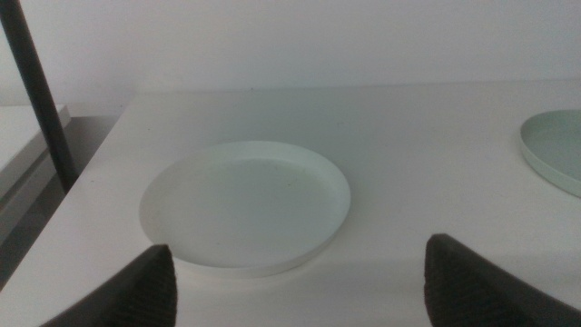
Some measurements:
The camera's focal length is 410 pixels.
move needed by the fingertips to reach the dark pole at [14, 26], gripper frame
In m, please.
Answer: Left by 0.259 m, up by 0.048 m and forward by 0.306 m
